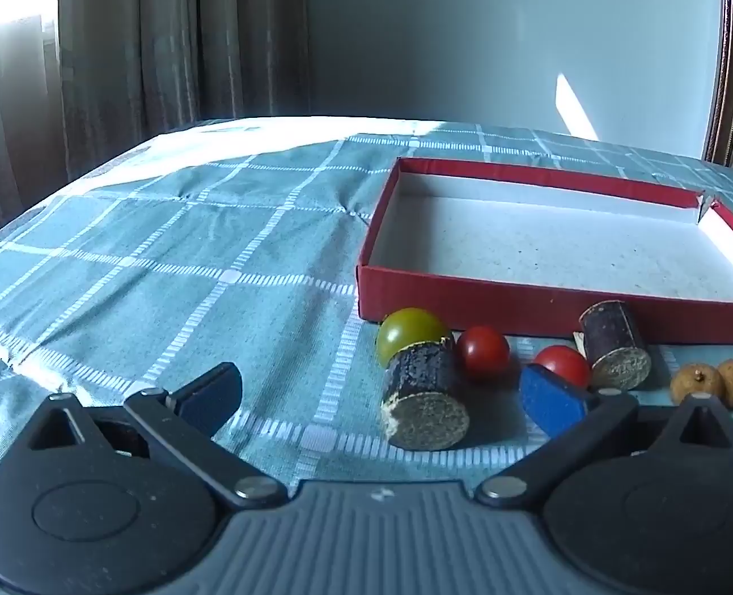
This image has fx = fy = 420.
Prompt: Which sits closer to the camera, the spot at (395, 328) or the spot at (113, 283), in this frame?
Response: the spot at (395, 328)

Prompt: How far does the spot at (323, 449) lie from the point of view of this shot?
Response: 15.7 centimeters

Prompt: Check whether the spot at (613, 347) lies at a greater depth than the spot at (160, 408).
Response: yes

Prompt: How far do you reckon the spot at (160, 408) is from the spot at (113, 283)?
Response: 20.5 centimeters

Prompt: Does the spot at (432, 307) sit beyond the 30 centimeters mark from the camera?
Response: no

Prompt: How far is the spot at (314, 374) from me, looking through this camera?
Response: 19.1 centimeters

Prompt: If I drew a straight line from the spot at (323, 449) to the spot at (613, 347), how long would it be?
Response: 12.9 centimeters

